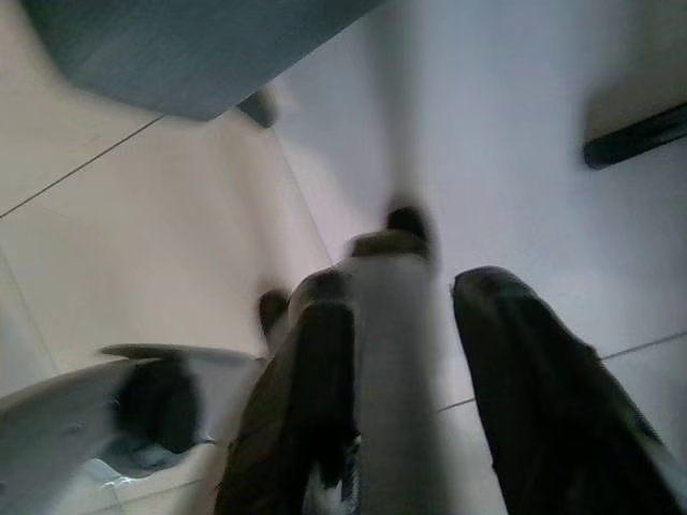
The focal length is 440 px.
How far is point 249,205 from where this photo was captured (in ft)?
2.127

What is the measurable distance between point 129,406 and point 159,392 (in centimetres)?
2.4

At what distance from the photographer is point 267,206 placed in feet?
2.107

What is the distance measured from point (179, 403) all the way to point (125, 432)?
0.044 meters

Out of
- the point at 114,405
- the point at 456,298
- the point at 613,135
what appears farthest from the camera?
the point at 613,135

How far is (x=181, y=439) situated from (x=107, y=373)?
0.258 ft

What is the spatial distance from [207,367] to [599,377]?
375mm

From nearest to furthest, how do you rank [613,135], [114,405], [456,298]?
1. [456,298]
2. [114,405]
3. [613,135]

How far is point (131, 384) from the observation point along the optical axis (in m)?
0.343

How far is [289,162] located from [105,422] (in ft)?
1.326

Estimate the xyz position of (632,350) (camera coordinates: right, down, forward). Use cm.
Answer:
(39.4, 12.9, 58.8)

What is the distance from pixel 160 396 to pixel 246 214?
1.144 feet

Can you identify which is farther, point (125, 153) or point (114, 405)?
point (125, 153)

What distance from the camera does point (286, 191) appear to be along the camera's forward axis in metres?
0.631

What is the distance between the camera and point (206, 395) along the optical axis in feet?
1.263

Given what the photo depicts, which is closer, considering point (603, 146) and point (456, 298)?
point (456, 298)

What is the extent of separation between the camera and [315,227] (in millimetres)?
633

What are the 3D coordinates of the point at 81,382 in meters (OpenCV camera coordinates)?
(-0.189, 0.093, 0.318)

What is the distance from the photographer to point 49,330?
83.3 centimetres

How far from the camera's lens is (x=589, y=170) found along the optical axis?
54.8 centimetres

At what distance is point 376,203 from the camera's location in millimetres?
608

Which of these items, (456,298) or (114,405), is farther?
(114,405)

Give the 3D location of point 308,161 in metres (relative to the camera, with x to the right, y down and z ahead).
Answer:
(-0.046, -0.130, 0.612)
